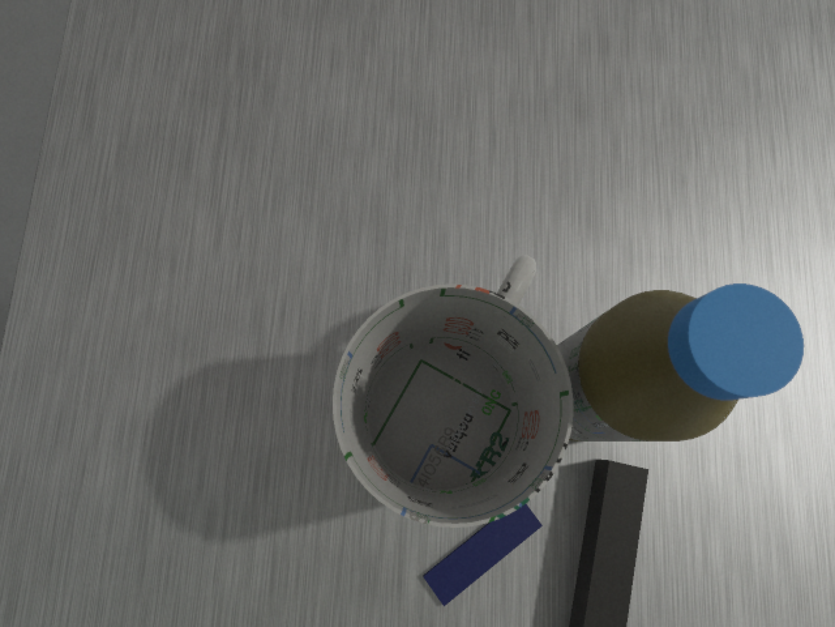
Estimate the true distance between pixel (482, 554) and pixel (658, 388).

Around 6 inches

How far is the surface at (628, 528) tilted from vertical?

Around 90°

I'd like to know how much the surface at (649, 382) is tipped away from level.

Around 68°

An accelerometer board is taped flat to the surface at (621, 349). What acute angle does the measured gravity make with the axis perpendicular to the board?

Around 68°

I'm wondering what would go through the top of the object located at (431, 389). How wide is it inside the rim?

Around 3 inches

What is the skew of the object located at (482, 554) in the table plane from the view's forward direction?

Around 52°

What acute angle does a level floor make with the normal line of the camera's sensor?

Around 78°

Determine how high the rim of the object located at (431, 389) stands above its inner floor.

Around 4 inches

